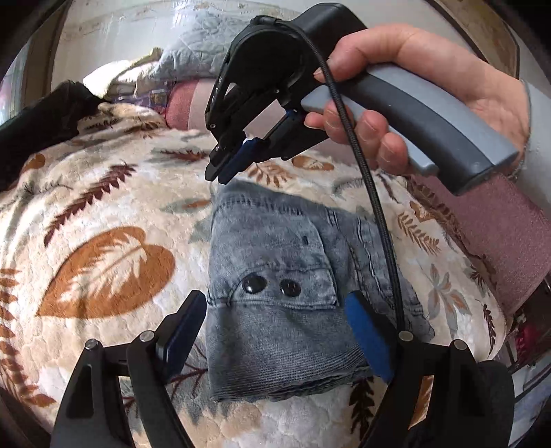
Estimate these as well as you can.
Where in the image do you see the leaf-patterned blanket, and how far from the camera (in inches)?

(103, 207), 8 inches

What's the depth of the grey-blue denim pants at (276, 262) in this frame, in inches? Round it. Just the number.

6

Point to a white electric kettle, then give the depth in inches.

Not in view

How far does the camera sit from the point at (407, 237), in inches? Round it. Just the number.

15

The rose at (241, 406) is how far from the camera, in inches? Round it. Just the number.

Not in view

